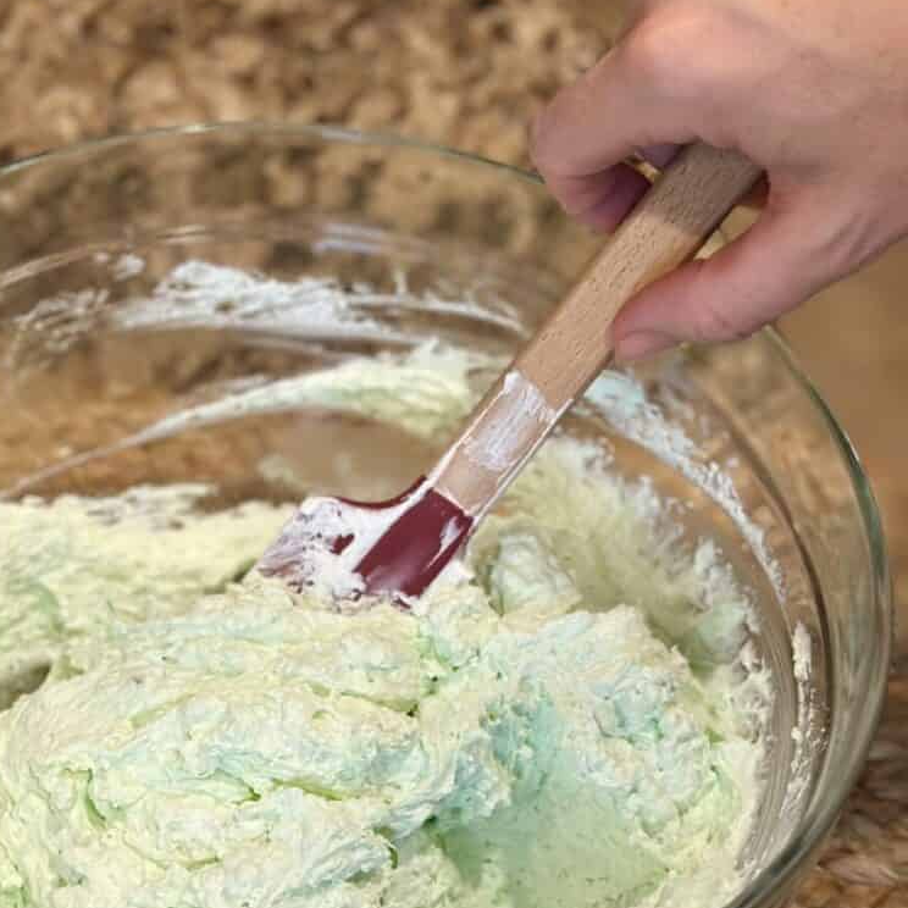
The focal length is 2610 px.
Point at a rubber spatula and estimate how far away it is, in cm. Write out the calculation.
Location: (511, 403)
Opposite edges: (332, 594), (741, 155)
Apparent size = sqrt((741 - 332)^2 + (594 - 155)^2) = 600 px
True size: about 12.0 cm
Distance from the camera = focal length * true size / apparent size = 2610 * 12.0 / 600 = 52.2 cm
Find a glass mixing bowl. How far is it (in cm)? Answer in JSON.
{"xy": [92, 370], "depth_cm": 61.4}
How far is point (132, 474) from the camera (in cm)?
60.8
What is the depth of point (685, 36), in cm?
45.7
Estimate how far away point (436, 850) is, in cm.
51.1
